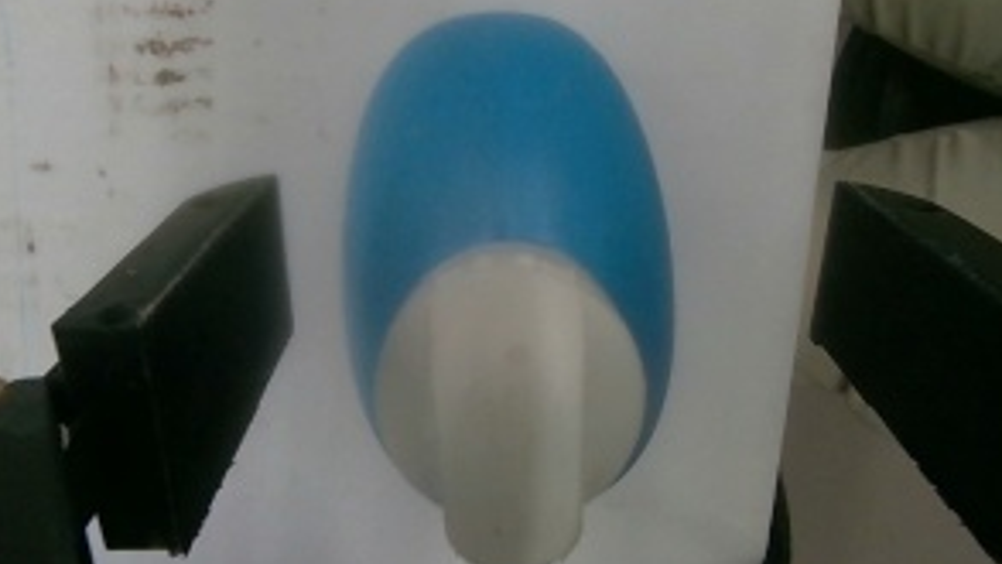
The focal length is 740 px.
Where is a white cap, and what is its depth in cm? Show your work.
Position in the image: (511, 377)
Opposite edges: (430, 277), (583, 499)
Apparent size = √((583 - 430)² + (499 - 277)²) = 270 px
Real size ≈ 3.1 cm
Depth = focal length · real size / apparent size = 740 · 3.1 / 270 = 8.5 cm
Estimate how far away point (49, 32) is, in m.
0.268
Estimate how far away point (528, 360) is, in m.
0.082
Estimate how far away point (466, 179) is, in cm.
10.1
